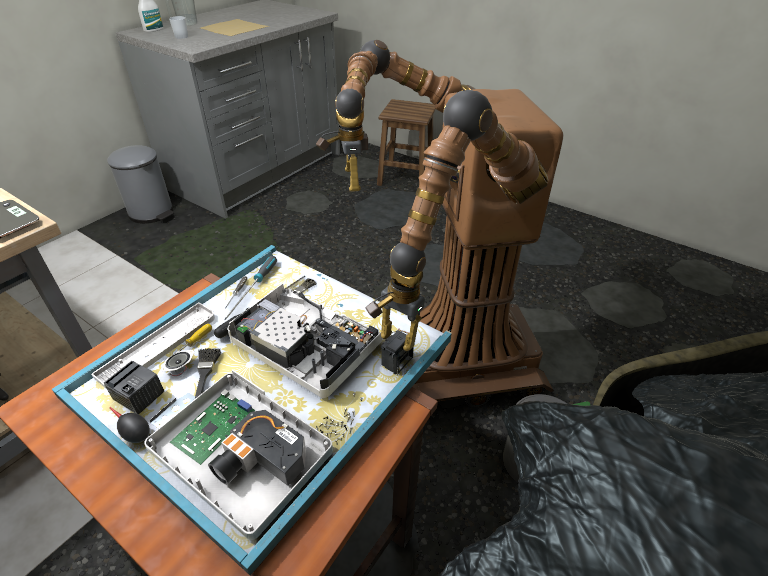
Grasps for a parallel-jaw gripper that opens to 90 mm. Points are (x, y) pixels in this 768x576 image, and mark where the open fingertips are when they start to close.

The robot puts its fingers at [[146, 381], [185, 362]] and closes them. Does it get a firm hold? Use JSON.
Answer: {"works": false, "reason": "finger_hits_object"}

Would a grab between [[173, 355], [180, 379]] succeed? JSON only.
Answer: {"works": true}

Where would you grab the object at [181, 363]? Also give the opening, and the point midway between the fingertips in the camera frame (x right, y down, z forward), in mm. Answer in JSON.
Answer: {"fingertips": [[161, 375], [198, 355]], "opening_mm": 89, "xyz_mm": [-470, 178, 1142]}

